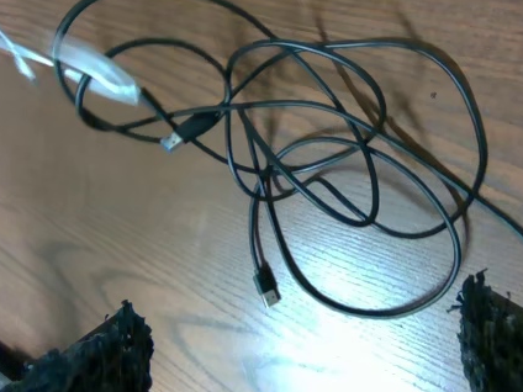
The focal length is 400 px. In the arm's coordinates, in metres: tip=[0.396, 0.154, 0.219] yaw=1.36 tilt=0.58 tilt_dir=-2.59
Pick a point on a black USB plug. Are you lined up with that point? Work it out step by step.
Black USB plug: at (263, 276)
Spot straight below the gripper: (413, 227)
Offset right in the image: about -0.129 m
Offset up in the image: about -0.051 m
Image right, in the arm's axes = (cos(yaw), sin(yaw)) = (cos(1.36), sin(1.36)) = (0.209, 0.978)
Image up, in the arm's axes = (-sin(yaw), cos(yaw)) = (-0.978, 0.209)
Move = offset right * image right + offset up * image up = -0.129 * (0.209, 0.978) + (-0.051) * (-0.978, 0.209) = (0.023, -0.137) m
Target = tip + move = (0.396, 0.154) + (0.023, -0.137) = (0.419, 0.017) m
Distance to move = sqrt(0.023^2 + (-0.137)^2) = 0.139 m
Lined up (within 0.02 m)? 0.139 >= 0.02, so no
